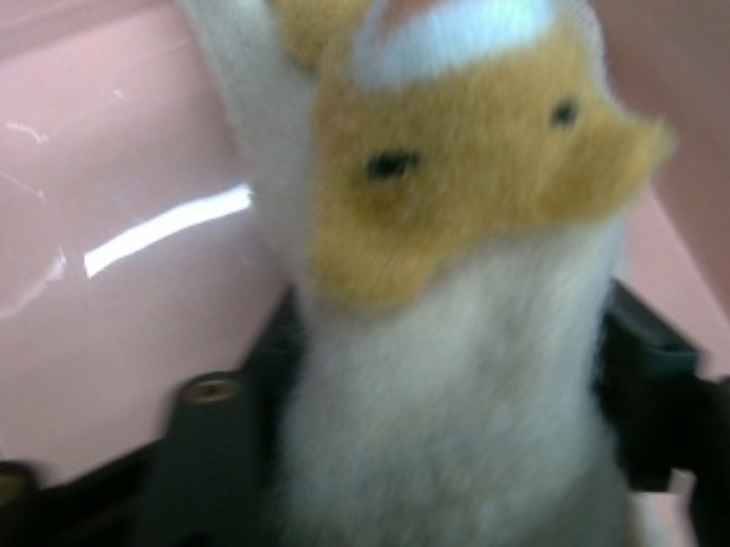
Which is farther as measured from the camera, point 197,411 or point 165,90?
point 165,90

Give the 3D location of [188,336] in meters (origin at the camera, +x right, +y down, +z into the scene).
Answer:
(-0.043, 0.016, 0.127)

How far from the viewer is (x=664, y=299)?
5.21 inches

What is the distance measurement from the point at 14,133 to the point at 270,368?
10.5 centimetres

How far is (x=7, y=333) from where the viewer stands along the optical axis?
12.5 cm

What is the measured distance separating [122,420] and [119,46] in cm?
9.7

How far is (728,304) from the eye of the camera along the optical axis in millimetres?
128

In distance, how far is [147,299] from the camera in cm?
12.8

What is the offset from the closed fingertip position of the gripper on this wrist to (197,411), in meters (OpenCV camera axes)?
(-0.041, 0.010, -0.047)

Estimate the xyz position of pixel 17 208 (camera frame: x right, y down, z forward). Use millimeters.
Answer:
(-85, -16, 129)

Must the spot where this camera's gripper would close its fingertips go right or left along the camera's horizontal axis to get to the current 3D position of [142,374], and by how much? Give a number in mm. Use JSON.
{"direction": "left", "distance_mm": 73}

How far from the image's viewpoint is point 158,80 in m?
0.14

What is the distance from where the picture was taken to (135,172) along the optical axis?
132 millimetres

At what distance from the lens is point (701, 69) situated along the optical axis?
108mm

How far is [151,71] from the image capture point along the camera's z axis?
0.446 ft

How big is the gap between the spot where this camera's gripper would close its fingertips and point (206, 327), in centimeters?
6.1

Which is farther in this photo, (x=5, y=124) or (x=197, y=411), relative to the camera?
(x=5, y=124)

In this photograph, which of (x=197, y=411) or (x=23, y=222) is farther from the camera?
(x=23, y=222)

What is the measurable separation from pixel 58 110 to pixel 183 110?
0.03 metres

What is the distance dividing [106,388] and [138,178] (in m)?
0.05

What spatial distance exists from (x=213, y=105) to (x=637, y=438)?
0.409 feet

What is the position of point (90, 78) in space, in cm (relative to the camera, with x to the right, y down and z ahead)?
(-7.1, -5.1, 13.5)

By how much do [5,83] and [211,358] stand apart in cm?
8.8

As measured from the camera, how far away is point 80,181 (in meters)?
0.13

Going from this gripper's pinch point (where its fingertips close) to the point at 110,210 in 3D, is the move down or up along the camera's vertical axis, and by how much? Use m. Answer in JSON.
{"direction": "up", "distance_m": 0.023}
